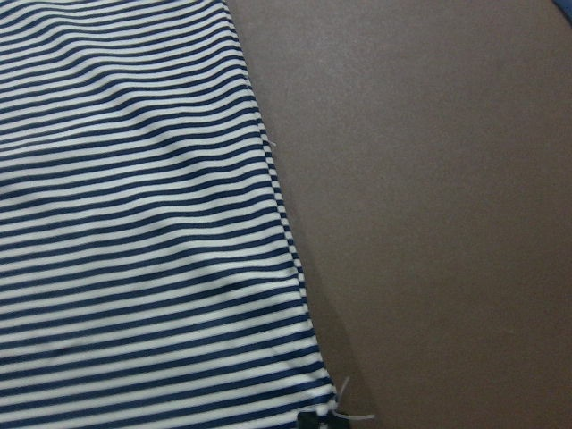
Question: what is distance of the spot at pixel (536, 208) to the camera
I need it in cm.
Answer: 18.3

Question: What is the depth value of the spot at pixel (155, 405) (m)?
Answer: 0.165

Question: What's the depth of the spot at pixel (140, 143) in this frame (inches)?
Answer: 8.1

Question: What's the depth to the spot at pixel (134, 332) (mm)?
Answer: 176

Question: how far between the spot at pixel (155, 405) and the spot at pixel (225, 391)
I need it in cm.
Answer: 2.9

